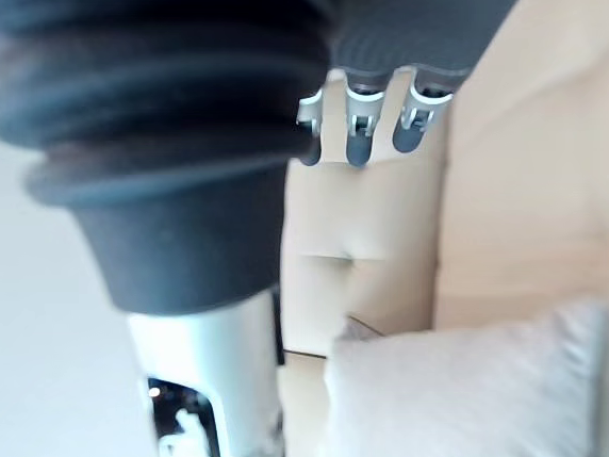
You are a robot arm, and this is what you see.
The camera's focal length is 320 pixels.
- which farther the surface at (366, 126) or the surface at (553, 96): The surface at (553, 96)
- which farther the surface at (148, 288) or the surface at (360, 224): The surface at (360, 224)
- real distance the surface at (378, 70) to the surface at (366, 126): 3.1 inches
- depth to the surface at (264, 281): 2.8 inches
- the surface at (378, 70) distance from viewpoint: 3.0 inches
